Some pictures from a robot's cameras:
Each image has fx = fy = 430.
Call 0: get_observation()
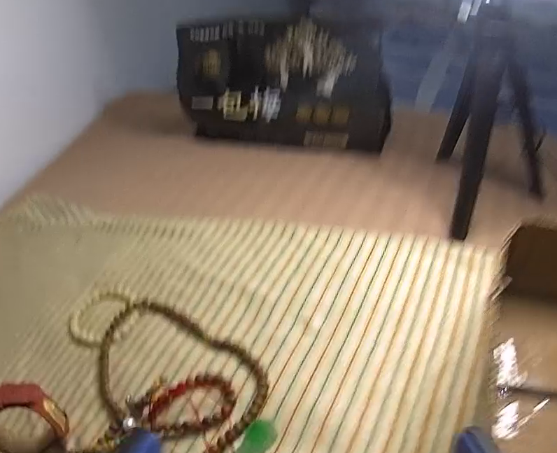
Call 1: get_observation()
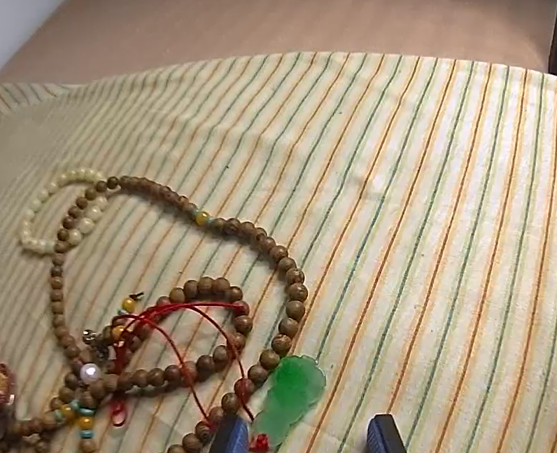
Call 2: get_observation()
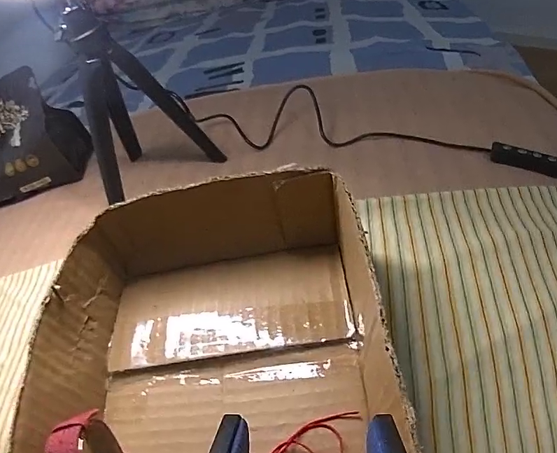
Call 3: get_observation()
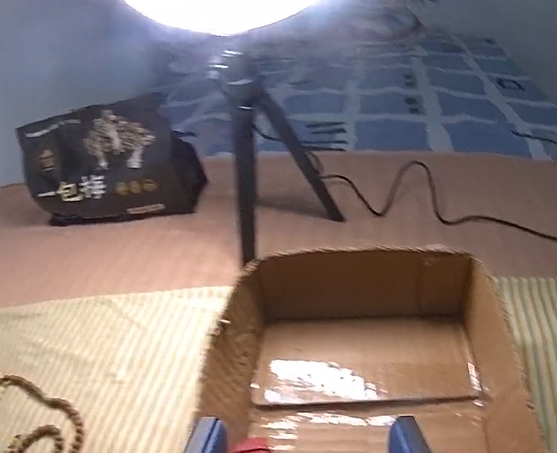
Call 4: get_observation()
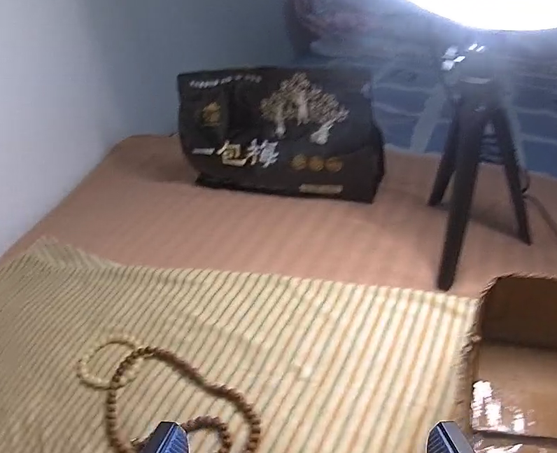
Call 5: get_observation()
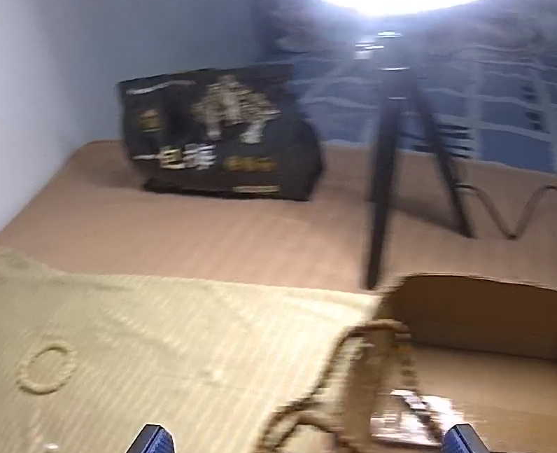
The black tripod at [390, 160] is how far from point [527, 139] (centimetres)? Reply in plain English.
The direct distance between point [527, 139] and the black tripod at [390, 160] works out to 38.3 cm.
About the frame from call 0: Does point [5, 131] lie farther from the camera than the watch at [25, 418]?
yep
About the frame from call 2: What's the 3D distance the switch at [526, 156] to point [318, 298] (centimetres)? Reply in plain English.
The 3D distance between the switch at [526, 156] and point [318, 298] comes to 22.8 cm.
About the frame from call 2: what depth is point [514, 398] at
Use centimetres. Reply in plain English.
From the lens, point [514, 398] is about 18.5 cm away.
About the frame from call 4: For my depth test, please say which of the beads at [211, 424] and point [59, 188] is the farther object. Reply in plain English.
Comparing point [59, 188] and the beads at [211, 424], the more distant object is point [59, 188].
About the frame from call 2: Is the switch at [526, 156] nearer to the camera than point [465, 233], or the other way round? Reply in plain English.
Looking at point [465, 233] and the switch at [526, 156], the camera sits closer to point [465, 233].
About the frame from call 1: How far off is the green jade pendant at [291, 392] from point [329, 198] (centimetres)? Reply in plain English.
The segment joining point [329, 198] and the green jade pendant at [291, 392] has a length of 7.9 cm.
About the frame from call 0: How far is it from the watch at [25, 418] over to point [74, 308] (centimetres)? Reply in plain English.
Going straight from the watch at [25, 418] to point [74, 308] covers 10.2 cm.
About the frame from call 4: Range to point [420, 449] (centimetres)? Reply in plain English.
Point [420, 449] sits 22.6 cm from the camera.
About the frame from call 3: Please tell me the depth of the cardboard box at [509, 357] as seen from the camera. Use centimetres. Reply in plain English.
The camera sees the cardboard box at [509, 357] at a depth of 21.4 cm.
